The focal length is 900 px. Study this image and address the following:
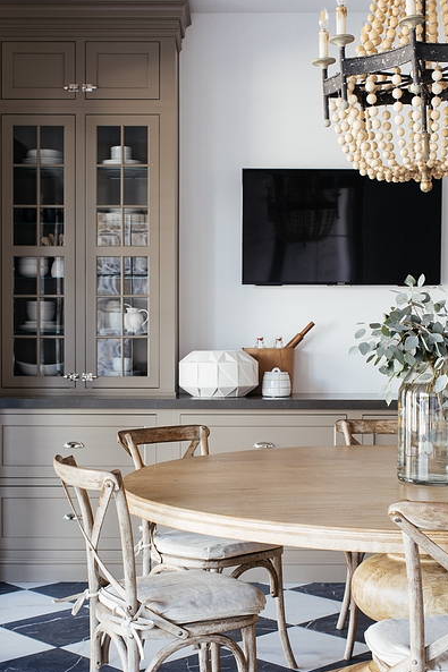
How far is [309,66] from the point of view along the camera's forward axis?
15.8 feet

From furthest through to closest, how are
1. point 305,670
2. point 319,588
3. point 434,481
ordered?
1. point 319,588
2. point 305,670
3. point 434,481

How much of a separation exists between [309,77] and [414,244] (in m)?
1.05

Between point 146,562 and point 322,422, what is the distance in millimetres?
1429

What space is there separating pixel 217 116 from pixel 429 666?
3533 millimetres

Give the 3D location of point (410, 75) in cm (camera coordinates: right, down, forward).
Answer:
(53, -74, 257)

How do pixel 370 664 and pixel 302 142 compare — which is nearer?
pixel 370 664

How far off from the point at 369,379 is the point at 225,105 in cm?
165

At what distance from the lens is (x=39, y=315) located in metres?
4.52

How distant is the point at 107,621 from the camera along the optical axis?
2322mm

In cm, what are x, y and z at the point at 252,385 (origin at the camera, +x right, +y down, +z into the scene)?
(14, 24, 441)

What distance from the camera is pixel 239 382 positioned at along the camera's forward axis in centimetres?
434

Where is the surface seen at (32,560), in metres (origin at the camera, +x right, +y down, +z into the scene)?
(-0.92, 1.08, 4.33)

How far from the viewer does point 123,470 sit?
169 inches

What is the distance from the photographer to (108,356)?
451 cm

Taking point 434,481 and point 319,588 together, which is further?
point 319,588

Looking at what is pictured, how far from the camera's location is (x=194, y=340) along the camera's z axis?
190 inches

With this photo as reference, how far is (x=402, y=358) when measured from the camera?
8.19 feet

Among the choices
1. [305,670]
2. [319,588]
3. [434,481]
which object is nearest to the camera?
[434,481]

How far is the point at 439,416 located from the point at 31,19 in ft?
10.2

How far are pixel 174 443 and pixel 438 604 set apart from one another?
189 cm

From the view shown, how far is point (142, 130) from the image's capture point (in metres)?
4.54

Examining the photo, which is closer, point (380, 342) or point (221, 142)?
point (380, 342)
